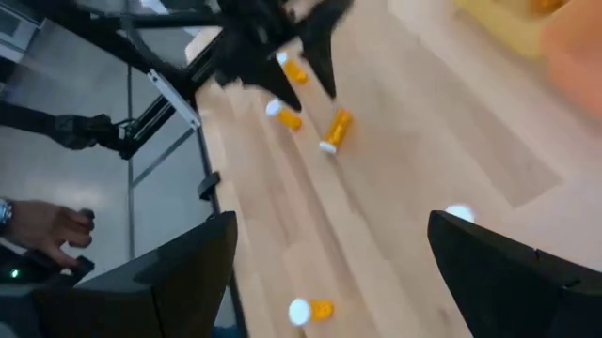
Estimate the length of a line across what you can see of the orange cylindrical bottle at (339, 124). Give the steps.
Real size ≈ 6.7 cm
Edges: (326, 151), (347, 110)
Apparent size = √((347 - 326)² + (151 - 110)²) = 46 px
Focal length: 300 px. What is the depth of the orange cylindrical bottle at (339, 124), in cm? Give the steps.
Distance = focal length · real size / apparent size = 300 · 6.7 / 46 = 43.7 cm
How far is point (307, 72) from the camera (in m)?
0.526
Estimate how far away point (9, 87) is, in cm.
465.6
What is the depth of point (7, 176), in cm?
436.1
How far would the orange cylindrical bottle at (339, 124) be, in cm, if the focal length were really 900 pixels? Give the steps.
Distance = focal length · real size / apparent size = 900 · 6.7 / 46 = 131.1 cm
